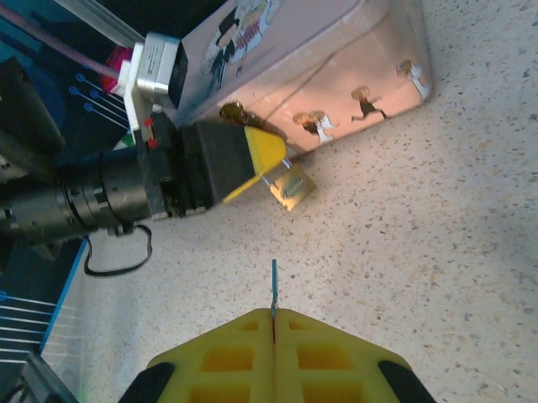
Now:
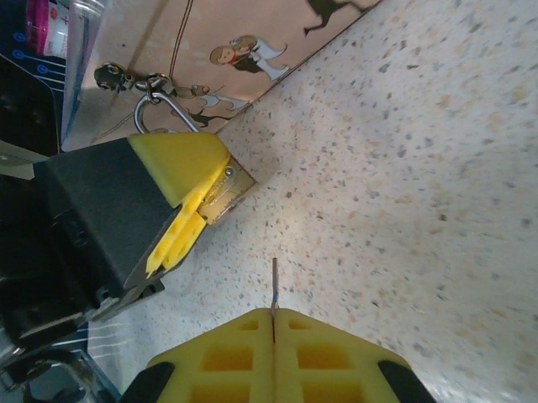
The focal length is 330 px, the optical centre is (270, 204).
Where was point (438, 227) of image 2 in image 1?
[375, 322]
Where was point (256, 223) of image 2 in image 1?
[264, 287]
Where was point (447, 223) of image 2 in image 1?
[380, 321]
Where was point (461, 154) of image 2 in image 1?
[394, 288]
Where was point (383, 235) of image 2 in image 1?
[346, 319]
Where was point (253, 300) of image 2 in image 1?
hidden
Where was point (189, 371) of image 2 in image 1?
on the gripper
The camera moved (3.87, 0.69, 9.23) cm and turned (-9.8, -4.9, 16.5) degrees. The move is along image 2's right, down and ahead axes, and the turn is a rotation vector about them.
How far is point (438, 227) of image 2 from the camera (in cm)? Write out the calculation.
Match in image 1: (375, 322)
Lens distortion: small
Corrected for the turn = (375, 322) rotated by (9.8, 4.9, -16.5) degrees = (424, 227)
Disparity in x = 424 - 438 = -14 px
Pixels from centre = 424 - 270 = 154 px
Depth = (focal length · move right - pixels from centre · move ahead) / disparity = (330 · 3.87 - 154 · 9.23) / (-14) = (1277.1 - 1421.42) / (-14) = -144.32 / (-14) = 10.3 cm
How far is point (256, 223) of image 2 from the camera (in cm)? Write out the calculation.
Match in image 1: (264, 287)
Lens distortion: small
Corrected for the turn = (264, 287) rotated by (9.8, 4.9, -16.5) degrees = (307, 224)
Disparity in x = 307 - 256 = 51 px
Pixels from centre = 307 - 270 = 37 px
Depth = (focal length · move right - pixels from centre · move ahead) / disparity = (330 · 3.87 - 37 · 9.23) / 51 = (1277.1 - 341.51) / 51 = 935.59 / 51 = 18.3 cm
